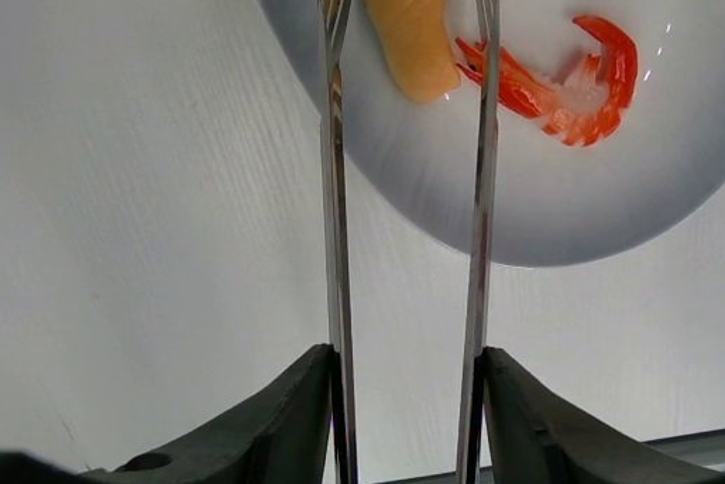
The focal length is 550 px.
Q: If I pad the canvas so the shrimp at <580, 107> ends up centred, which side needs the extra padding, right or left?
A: right
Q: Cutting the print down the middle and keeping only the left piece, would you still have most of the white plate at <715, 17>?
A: no
